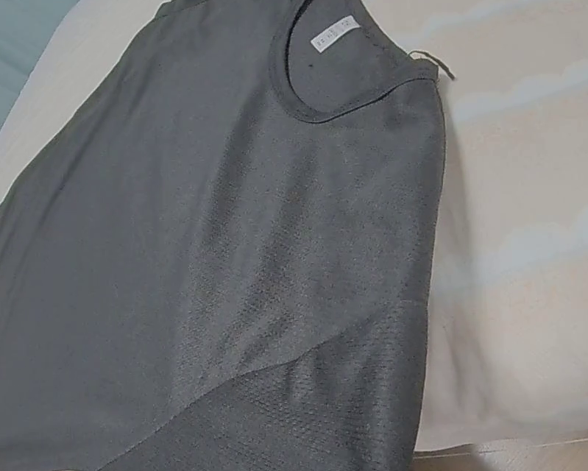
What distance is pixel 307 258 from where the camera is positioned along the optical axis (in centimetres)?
17.0

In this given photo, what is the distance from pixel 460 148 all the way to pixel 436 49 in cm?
7.7

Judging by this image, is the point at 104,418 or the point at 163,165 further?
the point at 163,165

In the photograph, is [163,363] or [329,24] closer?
[163,363]

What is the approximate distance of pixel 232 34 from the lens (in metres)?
0.30

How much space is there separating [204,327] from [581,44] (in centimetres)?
23.9

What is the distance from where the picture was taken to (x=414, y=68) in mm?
192

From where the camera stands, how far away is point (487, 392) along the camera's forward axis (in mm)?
125

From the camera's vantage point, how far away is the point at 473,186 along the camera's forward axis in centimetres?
15.3

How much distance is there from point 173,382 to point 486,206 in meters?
0.17

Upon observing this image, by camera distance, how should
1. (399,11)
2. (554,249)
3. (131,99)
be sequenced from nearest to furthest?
(554,249) < (399,11) < (131,99)

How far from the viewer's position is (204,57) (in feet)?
0.99

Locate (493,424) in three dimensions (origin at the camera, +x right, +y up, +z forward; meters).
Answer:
(0.083, -0.076, 0.130)

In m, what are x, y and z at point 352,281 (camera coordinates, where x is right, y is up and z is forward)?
(0.024, -0.018, 0.152)

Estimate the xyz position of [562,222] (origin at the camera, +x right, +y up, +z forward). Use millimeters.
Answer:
(101, 10, 125)

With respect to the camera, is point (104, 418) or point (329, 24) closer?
point (104, 418)

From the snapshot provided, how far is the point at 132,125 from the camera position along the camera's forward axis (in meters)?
0.32

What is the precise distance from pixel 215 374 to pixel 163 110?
216mm

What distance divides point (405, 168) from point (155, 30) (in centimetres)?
35.2

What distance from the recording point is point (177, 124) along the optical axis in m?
0.28

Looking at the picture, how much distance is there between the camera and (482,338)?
0.13 metres

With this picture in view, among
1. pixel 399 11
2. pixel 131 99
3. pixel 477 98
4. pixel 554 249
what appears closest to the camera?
pixel 554 249

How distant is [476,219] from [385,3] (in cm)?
18.6
